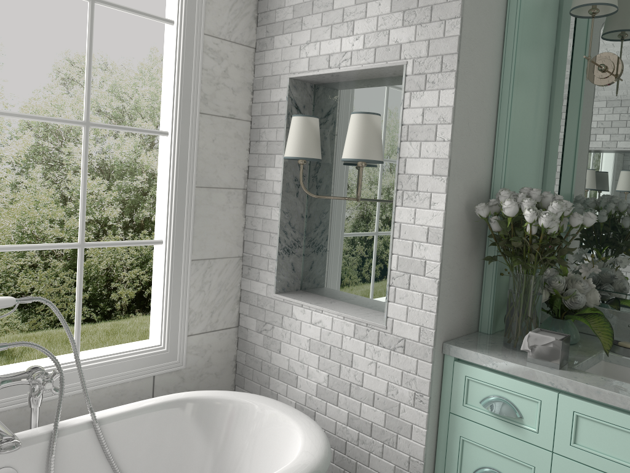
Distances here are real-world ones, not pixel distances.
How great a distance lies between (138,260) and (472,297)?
6.65 metres

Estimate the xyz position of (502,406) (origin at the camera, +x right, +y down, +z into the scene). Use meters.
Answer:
(0.69, 0.71, 2.00)

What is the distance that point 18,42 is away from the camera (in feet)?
21.9

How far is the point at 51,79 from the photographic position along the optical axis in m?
6.99

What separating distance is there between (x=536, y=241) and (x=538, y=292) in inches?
8.3

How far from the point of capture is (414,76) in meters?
2.20

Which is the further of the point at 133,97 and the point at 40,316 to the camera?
the point at 133,97

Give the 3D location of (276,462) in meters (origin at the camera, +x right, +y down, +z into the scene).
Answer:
(-0.16, 1.01, 2.23)

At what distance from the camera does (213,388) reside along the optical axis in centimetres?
290

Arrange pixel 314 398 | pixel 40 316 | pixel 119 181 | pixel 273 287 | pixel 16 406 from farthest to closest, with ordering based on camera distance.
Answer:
1. pixel 119 181
2. pixel 40 316
3. pixel 273 287
4. pixel 314 398
5. pixel 16 406

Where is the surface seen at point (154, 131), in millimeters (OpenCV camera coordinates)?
(-751, -383, 2544)

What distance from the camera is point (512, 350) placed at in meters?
2.14

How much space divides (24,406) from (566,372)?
2.10 metres

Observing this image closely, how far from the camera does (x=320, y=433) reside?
7.12ft

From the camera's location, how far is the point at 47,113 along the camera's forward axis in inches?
275

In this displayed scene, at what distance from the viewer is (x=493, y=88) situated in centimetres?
230

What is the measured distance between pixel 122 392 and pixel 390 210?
58.9 inches

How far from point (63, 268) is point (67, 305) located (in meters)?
0.53

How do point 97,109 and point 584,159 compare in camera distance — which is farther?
point 97,109

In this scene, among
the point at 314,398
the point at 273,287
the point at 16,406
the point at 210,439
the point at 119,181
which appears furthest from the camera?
the point at 119,181

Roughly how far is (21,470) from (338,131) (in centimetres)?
193

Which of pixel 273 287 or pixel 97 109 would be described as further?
pixel 97 109

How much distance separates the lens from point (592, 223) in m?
2.12
